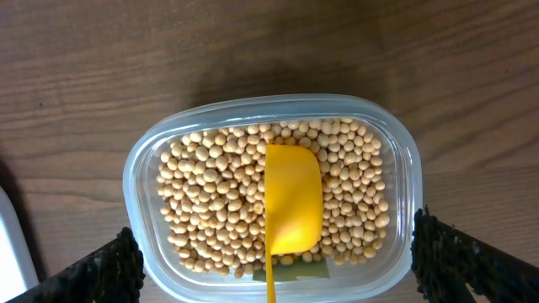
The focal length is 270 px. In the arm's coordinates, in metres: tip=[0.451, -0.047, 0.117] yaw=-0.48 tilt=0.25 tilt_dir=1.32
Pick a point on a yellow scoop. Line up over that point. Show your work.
Yellow scoop: pixel (292, 198)
Spot straight below the gripper: (273, 196)
Error right in the picture: about 0.011 m
Error up in the picture: about -0.001 m
Picture right, in the arm's axes = (cos(yaw), sin(yaw)) = (cos(-0.48), sin(-0.48)) = (0.887, -0.462)
Picture up, in the arm's axes = (-sin(yaw), cos(yaw)) = (0.462, 0.887)
Move = error right * picture right + error up * picture up = 0.011 * (0.887, -0.462) + (-0.001) * (0.462, 0.887) = (0.009, -0.006) m
Target = tip + move = (0.451, -0.047) + (0.009, -0.006) = (0.460, -0.053) m
Length of the move = sqrt(0.009^2 + (-0.006)^2) = 0.011 m
Already lined up (within 0.02 m)? 0.011 < 0.02, so yes
